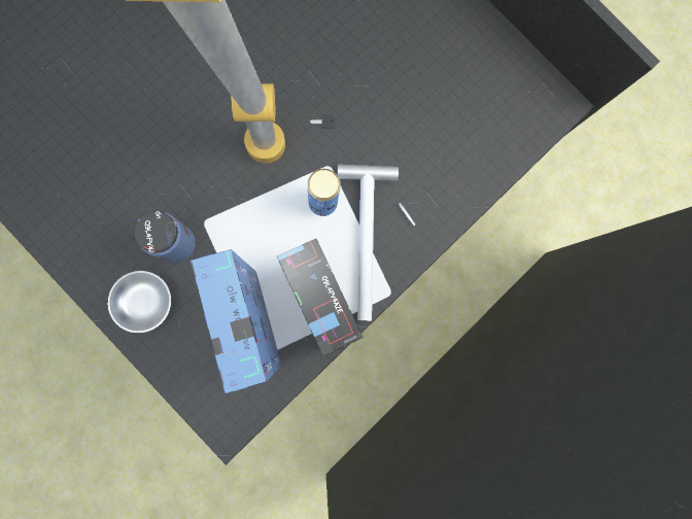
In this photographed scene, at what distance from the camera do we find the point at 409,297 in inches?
68.89

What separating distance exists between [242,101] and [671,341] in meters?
0.65

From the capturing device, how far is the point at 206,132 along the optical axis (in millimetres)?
1019

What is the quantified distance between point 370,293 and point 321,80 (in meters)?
0.41

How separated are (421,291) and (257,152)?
91.3 cm

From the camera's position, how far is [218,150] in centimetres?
101.6

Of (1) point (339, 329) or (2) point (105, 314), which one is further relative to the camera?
(2) point (105, 314)

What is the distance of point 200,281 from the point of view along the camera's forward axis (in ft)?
2.28

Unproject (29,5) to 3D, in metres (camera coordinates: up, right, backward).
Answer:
(0.466, -0.581, -1.029)

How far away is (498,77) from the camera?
1.06m

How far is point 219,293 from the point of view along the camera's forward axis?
69.4 centimetres

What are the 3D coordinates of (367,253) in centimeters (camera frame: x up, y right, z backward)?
(1.0, 3.8, -98.2)

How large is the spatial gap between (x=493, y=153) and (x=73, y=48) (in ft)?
2.62

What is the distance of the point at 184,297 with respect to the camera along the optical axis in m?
0.98

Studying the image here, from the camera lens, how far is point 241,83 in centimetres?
62.1

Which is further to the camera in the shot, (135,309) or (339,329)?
(135,309)
